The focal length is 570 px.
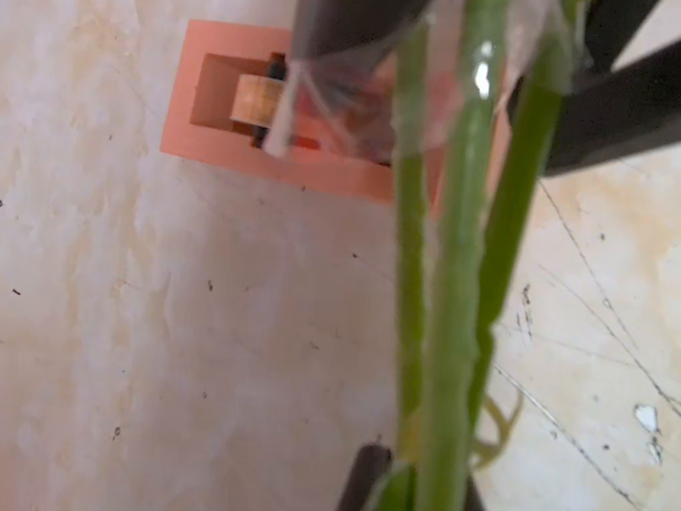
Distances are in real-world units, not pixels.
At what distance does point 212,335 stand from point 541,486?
0.140m

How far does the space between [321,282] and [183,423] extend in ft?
0.281

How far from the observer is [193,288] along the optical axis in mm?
261

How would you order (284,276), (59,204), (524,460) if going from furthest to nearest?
(59,204) → (284,276) → (524,460)

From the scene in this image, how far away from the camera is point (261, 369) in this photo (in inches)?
9.53

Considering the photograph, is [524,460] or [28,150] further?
[28,150]

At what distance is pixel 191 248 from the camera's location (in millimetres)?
262

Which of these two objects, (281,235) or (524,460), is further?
(281,235)

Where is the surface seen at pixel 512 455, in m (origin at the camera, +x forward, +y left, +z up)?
(0.191, -0.057, -0.059)

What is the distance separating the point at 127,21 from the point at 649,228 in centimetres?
25.6

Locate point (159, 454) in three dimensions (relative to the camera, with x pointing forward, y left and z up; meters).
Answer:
(0.268, 0.074, -0.075)

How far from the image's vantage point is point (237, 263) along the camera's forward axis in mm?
248

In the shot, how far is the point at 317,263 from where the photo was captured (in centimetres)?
22.9

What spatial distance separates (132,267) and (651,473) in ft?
0.730

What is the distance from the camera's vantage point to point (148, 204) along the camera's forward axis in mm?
275

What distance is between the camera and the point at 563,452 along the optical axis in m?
0.183

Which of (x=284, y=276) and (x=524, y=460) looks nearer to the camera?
(x=524, y=460)

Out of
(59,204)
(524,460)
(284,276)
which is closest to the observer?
(524,460)

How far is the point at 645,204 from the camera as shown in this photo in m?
0.168

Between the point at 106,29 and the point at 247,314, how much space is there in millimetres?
162

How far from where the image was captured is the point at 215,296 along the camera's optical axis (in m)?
0.254

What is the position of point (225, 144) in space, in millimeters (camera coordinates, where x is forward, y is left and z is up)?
(182, 36, 34)
